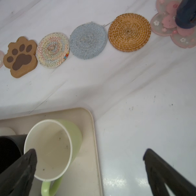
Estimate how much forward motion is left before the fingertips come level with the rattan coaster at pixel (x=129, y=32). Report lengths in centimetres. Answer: 26.1 cm
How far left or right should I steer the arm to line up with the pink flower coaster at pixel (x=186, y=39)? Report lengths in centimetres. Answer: 23.5 cm to the right
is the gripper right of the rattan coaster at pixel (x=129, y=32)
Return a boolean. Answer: false
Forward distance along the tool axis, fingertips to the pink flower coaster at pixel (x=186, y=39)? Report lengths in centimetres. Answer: 22.4 cm
